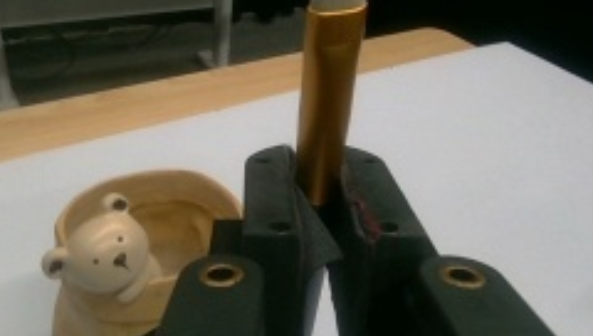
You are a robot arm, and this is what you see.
(1) What is the distance between the camera and the make-up brush near (x=332, y=55)? I need it in centimeters. Leave out the unit.
Solution: 8.7
(2) Which sits further from the lens, the spot at (x=119, y=290) or the spot at (x=564, y=191)?
Solution: spot at (x=564, y=191)
(3) Camera distance of the spot at (x=58, y=211)? I need it in centimeters. Leave out the unit.
Solution: 31.7
(4) Is the spot at (x=18, y=38) set back farther from the camera than the spot at (x=181, y=137)?
Solution: yes
(5) Between the spot at (x=58, y=211) and the make-up brush near (x=332, y=55), what's the distance? I need it in centimeters. Leave out the unit.
Solution: 27.8
